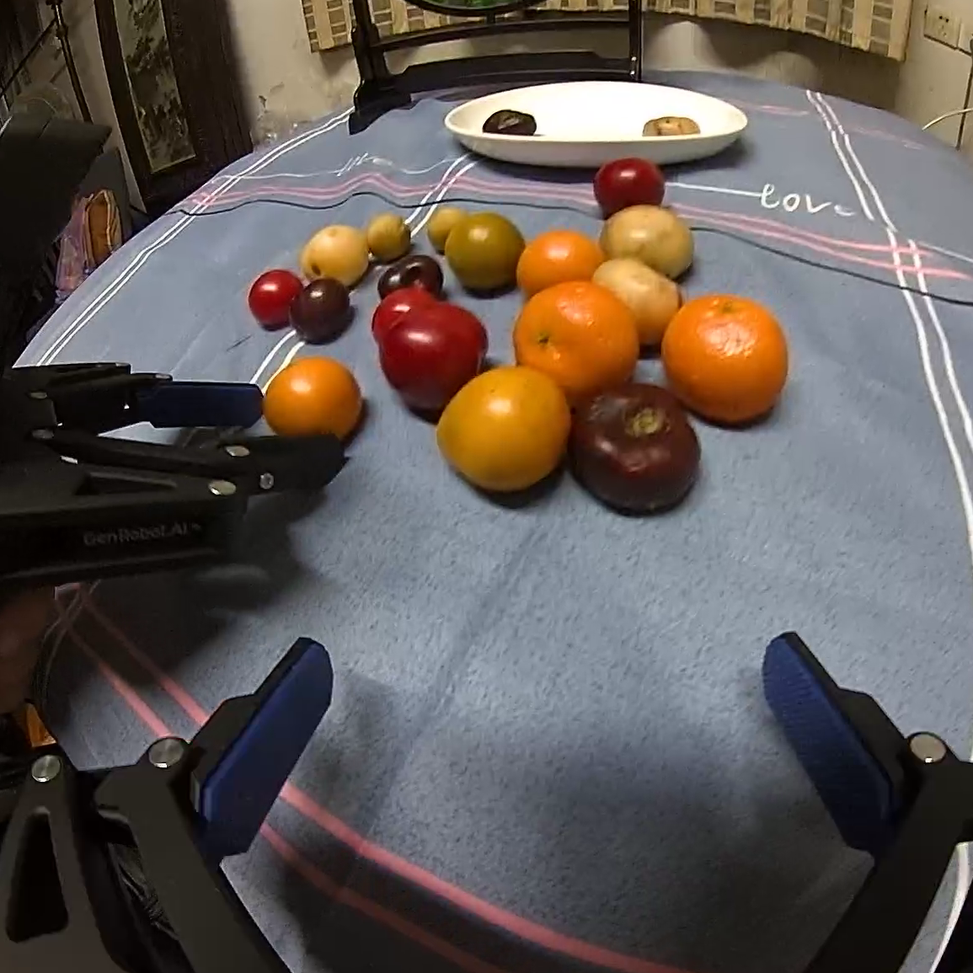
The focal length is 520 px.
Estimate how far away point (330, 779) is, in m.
0.107
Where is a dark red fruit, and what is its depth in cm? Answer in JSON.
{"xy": [273, 291], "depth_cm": 22.7}
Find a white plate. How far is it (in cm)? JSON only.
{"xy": [591, 123], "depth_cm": 39.2}
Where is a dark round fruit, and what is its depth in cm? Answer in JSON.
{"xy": [633, 442], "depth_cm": 15.0}
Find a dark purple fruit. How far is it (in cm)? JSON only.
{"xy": [423, 271], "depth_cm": 22.0}
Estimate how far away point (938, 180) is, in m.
0.315
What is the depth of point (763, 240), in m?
0.252
